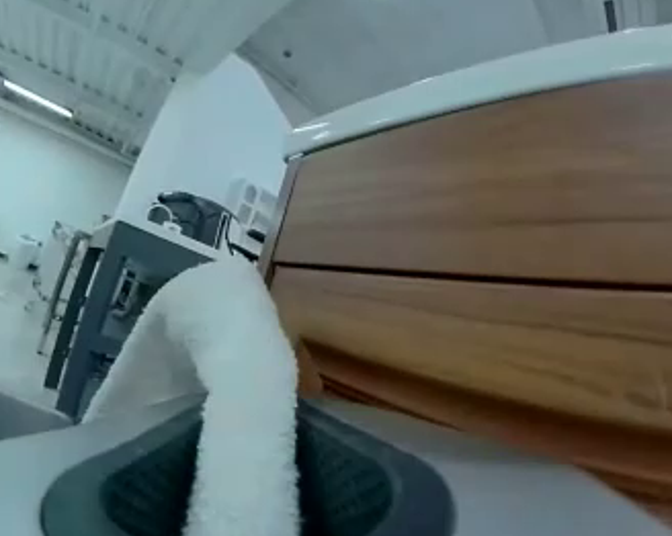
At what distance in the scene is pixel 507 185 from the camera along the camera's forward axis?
0.354 ft

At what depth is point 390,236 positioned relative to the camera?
0.135m

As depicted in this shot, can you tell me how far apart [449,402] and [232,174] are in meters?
4.085

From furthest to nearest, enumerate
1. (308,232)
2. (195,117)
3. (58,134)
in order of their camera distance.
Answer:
1. (58,134)
2. (195,117)
3. (308,232)

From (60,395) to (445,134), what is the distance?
3.329 ft

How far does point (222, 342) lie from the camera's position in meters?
0.098

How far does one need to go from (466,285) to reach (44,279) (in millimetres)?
3076

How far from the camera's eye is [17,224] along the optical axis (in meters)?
3.538

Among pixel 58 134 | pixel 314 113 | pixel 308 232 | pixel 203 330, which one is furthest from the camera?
pixel 314 113

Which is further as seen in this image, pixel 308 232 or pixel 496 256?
pixel 308 232

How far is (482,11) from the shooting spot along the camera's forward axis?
14.051 feet

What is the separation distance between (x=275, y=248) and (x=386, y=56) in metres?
7.099

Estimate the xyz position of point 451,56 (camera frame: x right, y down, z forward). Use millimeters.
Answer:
(2507, -4057, 5369)

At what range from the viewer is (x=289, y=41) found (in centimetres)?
546.6

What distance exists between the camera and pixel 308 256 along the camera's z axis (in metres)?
0.163

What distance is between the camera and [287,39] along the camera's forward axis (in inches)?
212.97

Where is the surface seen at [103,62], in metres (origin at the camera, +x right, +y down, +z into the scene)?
(-2.884, -2.692, 2.698)

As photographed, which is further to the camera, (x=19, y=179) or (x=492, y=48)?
(x=492, y=48)

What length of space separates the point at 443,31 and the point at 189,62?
15.849ft

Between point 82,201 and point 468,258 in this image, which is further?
point 82,201

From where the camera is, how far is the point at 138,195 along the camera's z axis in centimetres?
237.0

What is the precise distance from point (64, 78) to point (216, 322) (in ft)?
18.377

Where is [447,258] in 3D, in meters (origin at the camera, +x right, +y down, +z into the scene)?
(0.041, -0.003, 0.116)
